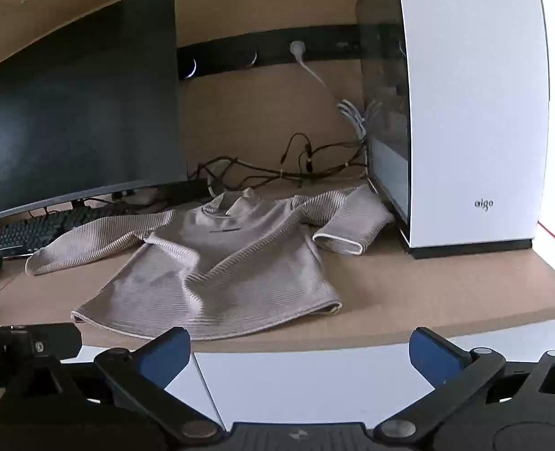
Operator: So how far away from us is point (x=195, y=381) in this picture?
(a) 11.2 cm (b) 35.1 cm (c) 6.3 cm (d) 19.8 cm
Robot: b
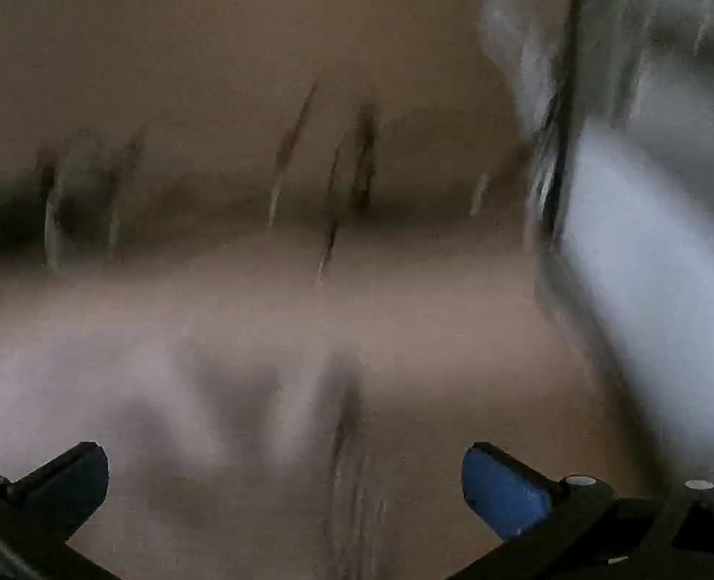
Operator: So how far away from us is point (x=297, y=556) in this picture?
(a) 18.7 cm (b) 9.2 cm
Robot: a
